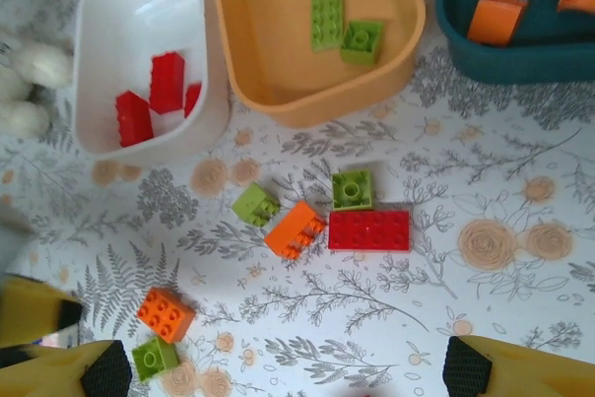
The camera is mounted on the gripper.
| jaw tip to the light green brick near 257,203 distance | 0.245 meters |
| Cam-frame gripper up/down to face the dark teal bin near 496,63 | up |
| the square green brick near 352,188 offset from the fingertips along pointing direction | 0.230 meters |
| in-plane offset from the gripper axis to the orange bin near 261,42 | left by 0.021 meters, up by 0.060 meters |
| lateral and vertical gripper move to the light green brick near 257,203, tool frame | left by 0.021 meters, down by 0.065 meters |
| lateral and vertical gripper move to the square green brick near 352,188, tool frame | right by 0.059 meters, down by 0.049 meters |
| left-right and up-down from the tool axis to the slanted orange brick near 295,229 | right by 0.011 meters, down by 0.076 meters |
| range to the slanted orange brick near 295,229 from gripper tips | 0.224 meters |
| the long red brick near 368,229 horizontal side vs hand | right |
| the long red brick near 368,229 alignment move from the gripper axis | right by 0.069 meters, down by 0.072 meters |
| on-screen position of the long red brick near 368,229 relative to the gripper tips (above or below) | above |
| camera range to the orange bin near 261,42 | 0.403 meters |
